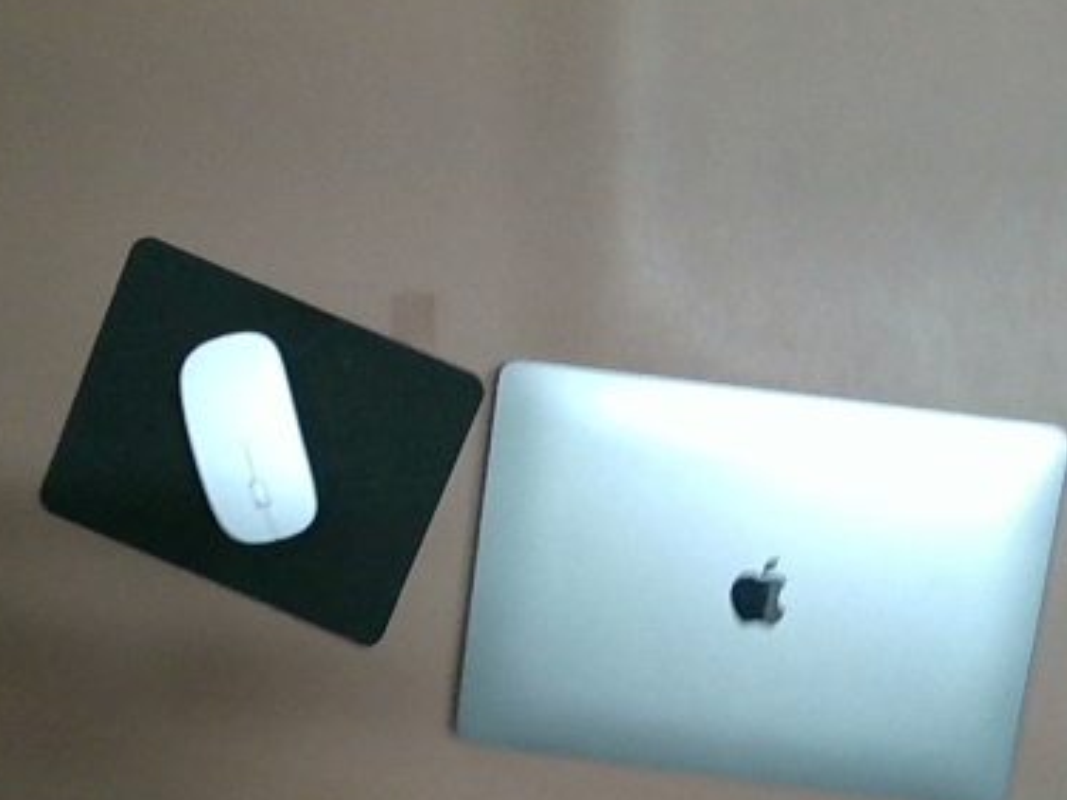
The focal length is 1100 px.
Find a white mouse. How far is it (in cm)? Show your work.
Pixel: (236, 404)
Edges: (220, 339), (272, 539)
Span in pixels = √((272 − 220)² + (539 − 339)²) = 207 px
Actual span ≈ 10.9 cm
Depth = focal length × actual span ÷ span in pixels = 1100 × 10.9 ÷ 207 = 57.9 cm
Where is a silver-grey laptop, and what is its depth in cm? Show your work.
Pixel: (747, 582)
Edges: (476, 549), (1037, 618)
Span in pixels = √((1037 − 476)² + (618 − 549)²) = 565 px
Actual span ≈ 30.1 cm
Depth = focal length × actual span ÷ span in pixels = 1100 × 30.1 ÷ 565 = 58.6 cm
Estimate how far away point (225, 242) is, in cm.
58.7
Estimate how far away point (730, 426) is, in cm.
58.0
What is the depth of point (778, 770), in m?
0.598
